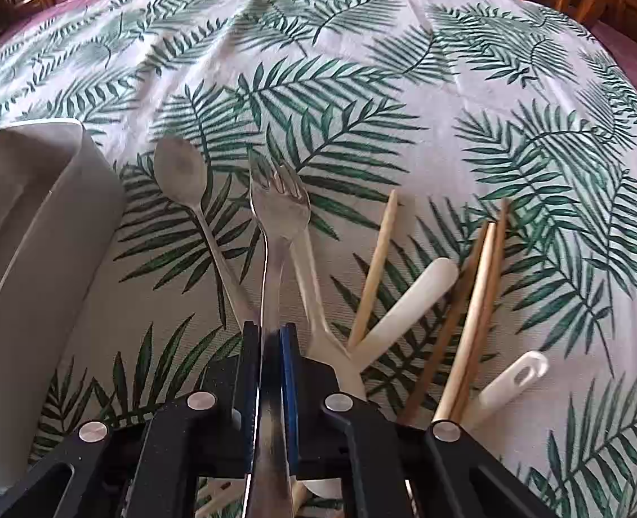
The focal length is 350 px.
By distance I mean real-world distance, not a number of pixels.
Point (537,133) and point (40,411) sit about 34.2 centimetres from each other.
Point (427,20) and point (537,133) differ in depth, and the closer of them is point (537,133).
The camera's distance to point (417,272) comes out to 15.4 centimetres.
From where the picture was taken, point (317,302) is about 14.6 centimetres away.
